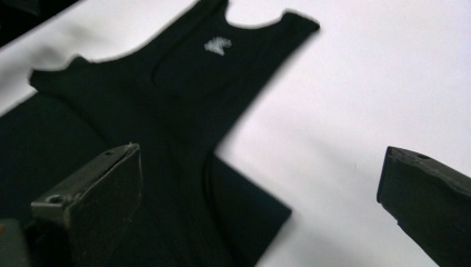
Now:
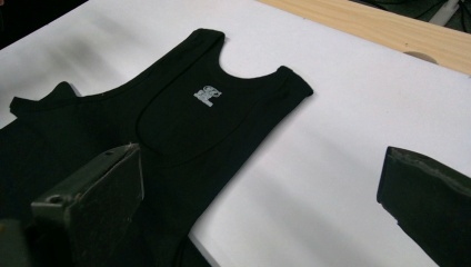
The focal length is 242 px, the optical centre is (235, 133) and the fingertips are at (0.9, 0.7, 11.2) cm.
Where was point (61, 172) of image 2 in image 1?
[84, 125]
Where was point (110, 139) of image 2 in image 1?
[130, 91]
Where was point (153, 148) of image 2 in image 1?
[171, 93]
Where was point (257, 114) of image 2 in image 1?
[267, 51]
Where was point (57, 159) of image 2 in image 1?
[79, 115]
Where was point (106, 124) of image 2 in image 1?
[123, 80]
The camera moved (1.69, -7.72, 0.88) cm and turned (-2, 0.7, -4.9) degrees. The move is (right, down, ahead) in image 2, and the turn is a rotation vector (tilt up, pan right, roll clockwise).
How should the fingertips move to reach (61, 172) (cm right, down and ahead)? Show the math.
Match in image 1: (84, 125)
Lens distortion: small
Without the rotation = (84, 125) rotated by (2, -0.7, 4.9) degrees = (81, 103)
Disparity in y = 103 - 172 = -69 px
Pixels from centre = 103 - 133 = -30 px
Depth = (focal length * move down - pixels from centre * move ahead) / disparity = (242 * (-7.72) - (-30) * 0.88) / (-69) = (-1868.24 - (-26.4)) / (-69) = -1841.84 / (-69) = 26.7 cm
Right of the camera = (x - centre x) * depth / focal length = (61 - 235) * 26.7 / 242 = -19.2 cm
Down from the camera = (y - centre y) * depth / focal length = (172 - 133) * 26.7 / 242 = 4.3 cm
Offset = (right, down, depth) - fingertips = (-19.2, 4.3, 26.7) - (0.9, 0.7, 11.2) = (-20.1, 3.6, 15.5) cm
Would the fingertips close on that exact spot? no
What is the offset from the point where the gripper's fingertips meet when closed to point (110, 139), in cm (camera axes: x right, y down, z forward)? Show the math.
Match in image 1: (130, 91)
Lens distortion: small
Without the rotation = (130, 91) rotated by (2, -0.7, 4.9) degrees = (130, 73)
Disparity in y = 73 - 139 = -66 px
Pixels from centre = 73 - 133 = -60 px
Depth = (focal length * move down - pixels from centre * move ahead) / disparity = (242 * (-7.72) - (-60) * 0.88) / (-66) = (-1868.24 - (-52.8)) / (-66) = -1815.44 / (-66) = 27.5 cm
Right of the camera = (x - centre x) * depth / focal length = (110 - 235) * 27.5 / 242 = -14.2 cm
Down from the camera = (y - centre y) * depth / focal length = (139 - 133) * 27.5 / 242 = 0.7 cm
Offset = (right, down, depth) - fingertips = (-14.2, 0.7, 27.5) - (0.9, 0.7, 11.2) = (-15.1, 0.0, 16.3) cm
Would the fingertips close on that exact spot? no
